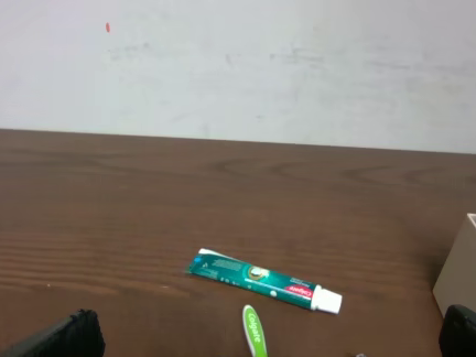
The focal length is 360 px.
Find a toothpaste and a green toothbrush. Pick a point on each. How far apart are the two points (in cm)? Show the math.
Toothpaste: at (214, 266), depth ≈ 33.5 cm
Green toothbrush: at (251, 321), depth ≈ 27.9 cm
Offset in the image plane ≈ 4.9 cm
Depth offset = 33.5 - 27.9 = 5.6 cm
Total distance = √(offset in the image plane² + depth offset²) = √(4.9² + 5.6²) = 7.4 cm
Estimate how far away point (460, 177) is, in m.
0.557
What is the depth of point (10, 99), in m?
0.566
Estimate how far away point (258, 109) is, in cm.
58.7
